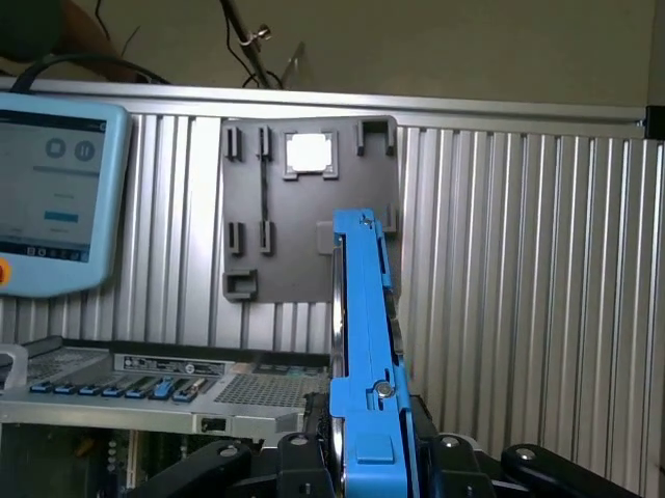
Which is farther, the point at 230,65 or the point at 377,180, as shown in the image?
the point at 230,65

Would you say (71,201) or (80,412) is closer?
(80,412)

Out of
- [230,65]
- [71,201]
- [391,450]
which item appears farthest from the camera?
[230,65]

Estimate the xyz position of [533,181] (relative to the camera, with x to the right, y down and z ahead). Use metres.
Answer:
(0.240, -0.087, 0.483)

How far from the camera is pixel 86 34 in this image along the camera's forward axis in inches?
40.06

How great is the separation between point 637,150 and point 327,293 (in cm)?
40.5

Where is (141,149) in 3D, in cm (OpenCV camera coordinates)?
(-23.0, -12.6, 49.3)

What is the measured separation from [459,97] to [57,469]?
1.382m

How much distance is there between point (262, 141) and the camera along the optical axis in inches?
17.98

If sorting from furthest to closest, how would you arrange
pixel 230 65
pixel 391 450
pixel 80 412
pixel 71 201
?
1. pixel 230 65
2. pixel 71 201
3. pixel 80 412
4. pixel 391 450

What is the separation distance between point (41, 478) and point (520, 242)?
0.552m

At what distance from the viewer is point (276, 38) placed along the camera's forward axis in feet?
4.470

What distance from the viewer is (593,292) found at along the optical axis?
47.9cm

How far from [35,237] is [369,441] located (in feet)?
1.636

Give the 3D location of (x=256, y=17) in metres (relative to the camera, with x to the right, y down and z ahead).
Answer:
(-0.256, -0.801, 1.369)

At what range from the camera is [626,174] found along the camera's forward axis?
484 mm

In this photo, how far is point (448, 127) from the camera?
1.592 ft

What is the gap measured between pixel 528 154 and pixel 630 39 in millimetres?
1269

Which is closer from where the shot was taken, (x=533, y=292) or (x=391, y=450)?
(x=391, y=450)

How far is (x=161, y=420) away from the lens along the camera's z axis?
1.047ft

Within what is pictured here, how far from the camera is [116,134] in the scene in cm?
45.6

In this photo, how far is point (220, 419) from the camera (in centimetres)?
31.9

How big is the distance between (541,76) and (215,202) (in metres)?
1.297
